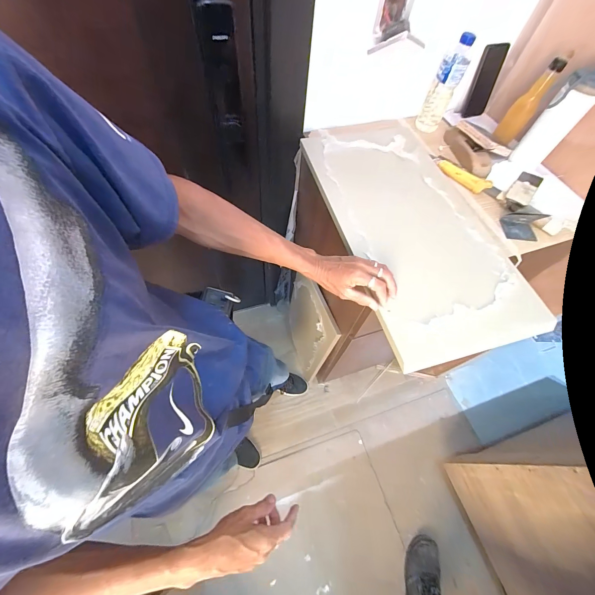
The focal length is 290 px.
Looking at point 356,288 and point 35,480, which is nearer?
point 35,480

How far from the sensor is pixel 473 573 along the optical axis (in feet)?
3.381

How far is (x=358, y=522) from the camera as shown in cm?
117.0

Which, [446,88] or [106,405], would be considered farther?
[446,88]

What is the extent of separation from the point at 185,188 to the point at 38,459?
322 mm

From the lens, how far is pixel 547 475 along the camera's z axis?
721 millimetres

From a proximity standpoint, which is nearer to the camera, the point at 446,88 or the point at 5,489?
the point at 5,489

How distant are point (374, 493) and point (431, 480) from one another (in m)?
0.255

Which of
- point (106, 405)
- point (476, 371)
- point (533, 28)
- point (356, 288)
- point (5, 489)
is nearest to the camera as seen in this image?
point (5, 489)

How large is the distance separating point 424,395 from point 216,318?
1340 mm

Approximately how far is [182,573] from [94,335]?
35.3cm

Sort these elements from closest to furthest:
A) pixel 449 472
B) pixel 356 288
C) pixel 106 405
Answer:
pixel 106 405, pixel 356 288, pixel 449 472

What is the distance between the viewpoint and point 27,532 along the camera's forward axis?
0.171m

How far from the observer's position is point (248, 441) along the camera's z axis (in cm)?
129.4

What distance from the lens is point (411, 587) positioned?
3.364ft

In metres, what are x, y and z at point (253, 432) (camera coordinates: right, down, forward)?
(-0.206, 0.633, 1.340)

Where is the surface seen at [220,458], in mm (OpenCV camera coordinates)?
(-126, 265, 469)

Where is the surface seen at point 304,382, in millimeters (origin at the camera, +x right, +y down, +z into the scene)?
(36, 424, 1428)

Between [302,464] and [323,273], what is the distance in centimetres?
104.0

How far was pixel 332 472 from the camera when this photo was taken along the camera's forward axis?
3.993 ft

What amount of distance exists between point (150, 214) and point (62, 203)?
0.112 meters

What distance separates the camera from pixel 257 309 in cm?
165.0

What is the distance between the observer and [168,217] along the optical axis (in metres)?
0.304
